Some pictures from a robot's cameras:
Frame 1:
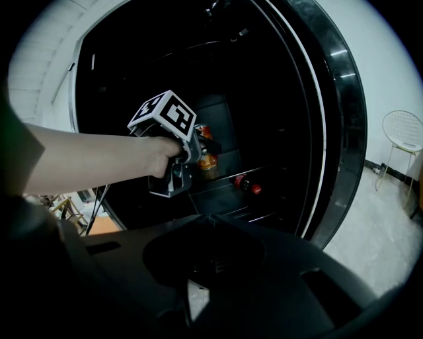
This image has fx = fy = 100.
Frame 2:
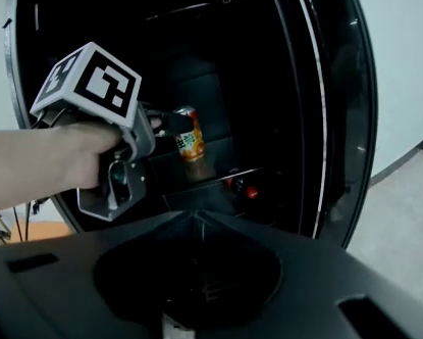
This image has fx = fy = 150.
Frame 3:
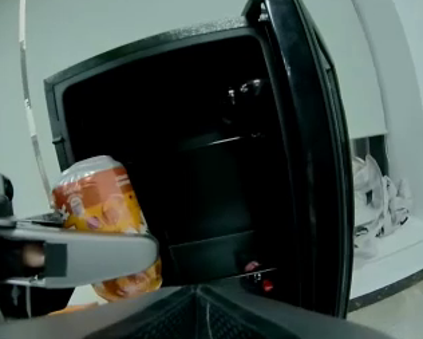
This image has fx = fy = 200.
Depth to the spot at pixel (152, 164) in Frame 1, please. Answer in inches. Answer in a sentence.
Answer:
The scene depth at the spot at pixel (152, 164) in Frame 1 is 5 inches.
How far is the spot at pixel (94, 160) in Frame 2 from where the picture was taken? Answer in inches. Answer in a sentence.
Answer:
Seen from the camera, the spot at pixel (94, 160) in Frame 2 lies at a depth of 5 inches.
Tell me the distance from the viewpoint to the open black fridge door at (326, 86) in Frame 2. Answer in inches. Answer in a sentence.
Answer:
The open black fridge door at (326, 86) in Frame 2 lies at roughly 4 inches from the camera.
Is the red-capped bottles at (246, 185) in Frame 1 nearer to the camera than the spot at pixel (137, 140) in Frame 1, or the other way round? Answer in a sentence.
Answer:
Between the spot at pixel (137, 140) in Frame 1 and the red-capped bottles at (246, 185) in Frame 1, the one more in the foreground is the spot at pixel (137, 140) in Frame 1.
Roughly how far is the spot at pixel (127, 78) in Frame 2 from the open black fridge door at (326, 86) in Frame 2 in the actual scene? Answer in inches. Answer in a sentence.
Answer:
The distance of the spot at pixel (127, 78) in Frame 2 from the open black fridge door at (326, 86) in Frame 2 is about 7 inches.
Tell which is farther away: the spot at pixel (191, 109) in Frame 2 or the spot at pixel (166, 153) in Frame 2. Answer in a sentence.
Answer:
Of the spot at pixel (191, 109) in Frame 2 and the spot at pixel (166, 153) in Frame 2, the one with the larger depth is the spot at pixel (166, 153) in Frame 2.
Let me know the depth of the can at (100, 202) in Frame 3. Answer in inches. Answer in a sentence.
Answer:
Seen from the camera, the can at (100, 202) in Frame 3 lies at a depth of 5 inches.
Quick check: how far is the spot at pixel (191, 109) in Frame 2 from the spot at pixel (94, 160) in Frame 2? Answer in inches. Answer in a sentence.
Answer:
The spot at pixel (191, 109) in Frame 2 and the spot at pixel (94, 160) in Frame 2 are 9 inches apart.
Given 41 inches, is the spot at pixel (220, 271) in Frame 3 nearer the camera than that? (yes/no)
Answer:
yes
